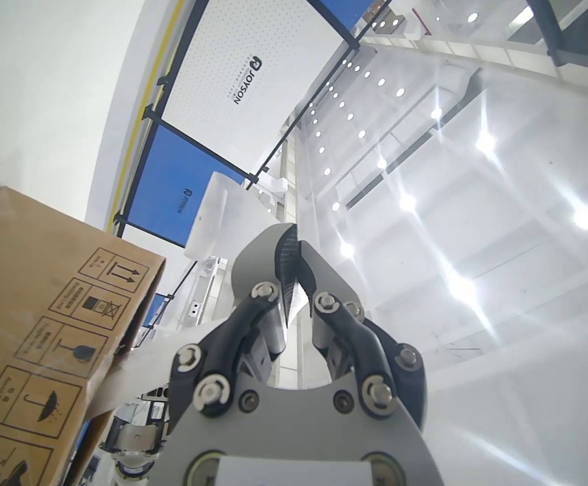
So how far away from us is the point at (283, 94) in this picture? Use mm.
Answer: 1954 mm
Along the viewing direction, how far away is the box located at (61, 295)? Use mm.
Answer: 170 mm
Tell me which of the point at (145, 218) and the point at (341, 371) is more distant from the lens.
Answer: The point at (145, 218)
